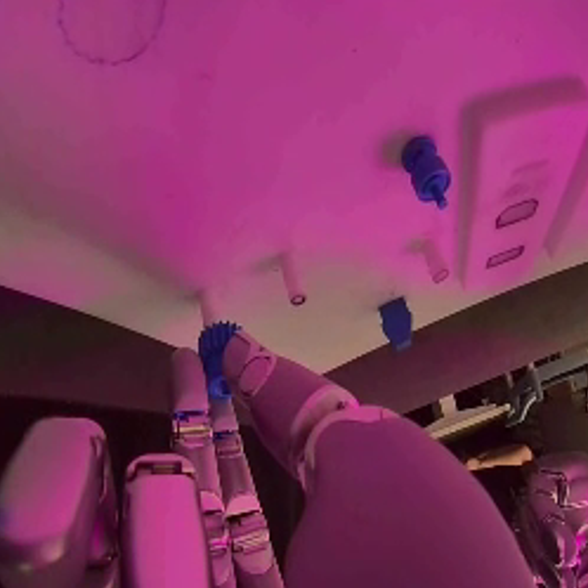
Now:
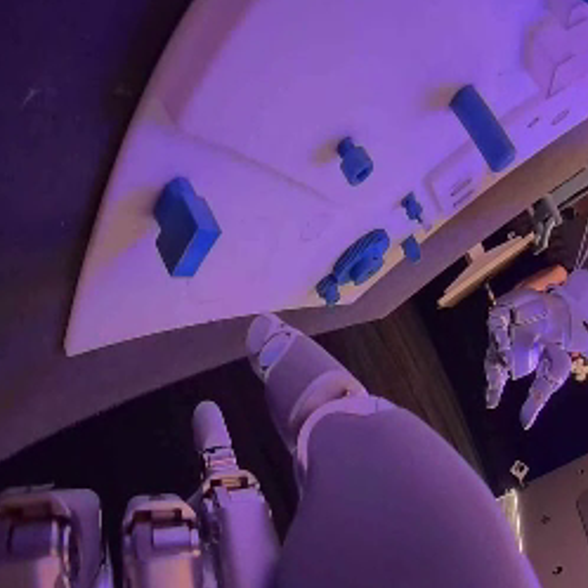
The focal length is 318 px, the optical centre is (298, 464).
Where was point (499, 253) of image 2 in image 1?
[469, 416]
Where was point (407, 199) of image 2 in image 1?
[420, 144]
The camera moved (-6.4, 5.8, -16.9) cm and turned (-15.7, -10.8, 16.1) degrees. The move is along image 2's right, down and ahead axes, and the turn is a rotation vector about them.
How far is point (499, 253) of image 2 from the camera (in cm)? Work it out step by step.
Match in image 1: (469, 416)
Lens distortion: too large to triangulate
Estimated depth ~ 127.7 cm
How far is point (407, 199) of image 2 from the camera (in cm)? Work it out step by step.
Match in image 1: (420, 144)
Lens distortion: too large to triangulate
Estimated depth ~ 21.8 cm
